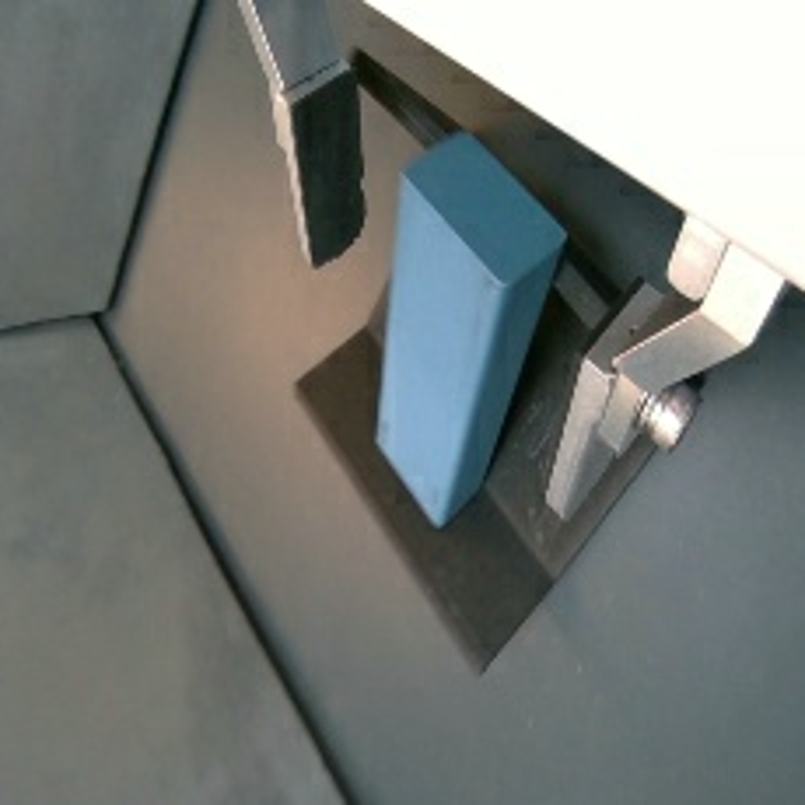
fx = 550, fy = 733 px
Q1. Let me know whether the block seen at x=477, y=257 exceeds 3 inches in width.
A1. no

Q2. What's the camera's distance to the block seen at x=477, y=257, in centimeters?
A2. 13 centimeters

